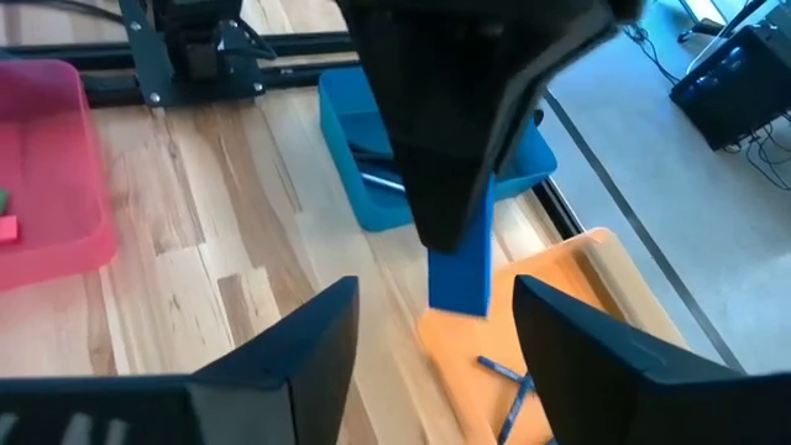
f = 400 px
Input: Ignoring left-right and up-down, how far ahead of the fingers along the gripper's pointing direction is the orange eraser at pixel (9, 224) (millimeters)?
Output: approximately 219 millimeters
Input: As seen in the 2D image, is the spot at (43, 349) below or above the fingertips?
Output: below
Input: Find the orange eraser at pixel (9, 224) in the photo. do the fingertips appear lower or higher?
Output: lower
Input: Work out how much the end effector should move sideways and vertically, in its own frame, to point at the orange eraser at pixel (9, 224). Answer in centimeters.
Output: 34.7 centimeters to the left, then 6.4 centimeters down
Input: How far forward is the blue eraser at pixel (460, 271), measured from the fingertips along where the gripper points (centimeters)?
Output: approximately 2.2 centimeters
